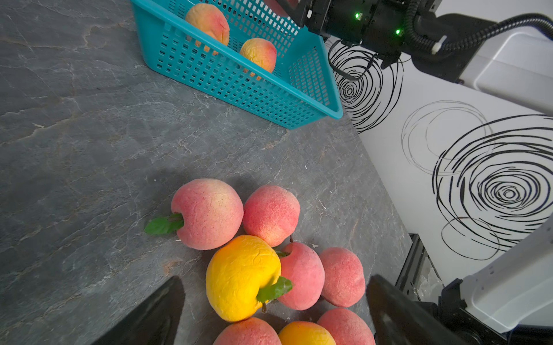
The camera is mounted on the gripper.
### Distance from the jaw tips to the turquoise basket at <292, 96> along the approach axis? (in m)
Close to 0.267 meters.

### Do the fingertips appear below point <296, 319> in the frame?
No.

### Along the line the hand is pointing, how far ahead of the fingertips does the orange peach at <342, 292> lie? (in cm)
11.1 centimeters in the pointing direction.

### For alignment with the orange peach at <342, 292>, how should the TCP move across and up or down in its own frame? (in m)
Aligning the claw with the orange peach at <342, 292> in the gripper's frame takes 0.097 meters right and 0.177 meters down.

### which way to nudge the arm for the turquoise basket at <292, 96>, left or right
Right, as far as I can tell.

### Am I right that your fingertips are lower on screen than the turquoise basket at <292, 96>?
Yes.

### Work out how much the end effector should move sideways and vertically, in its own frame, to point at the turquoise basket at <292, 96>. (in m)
It's 0.029 meters right and 0.053 meters up in the gripper's frame.

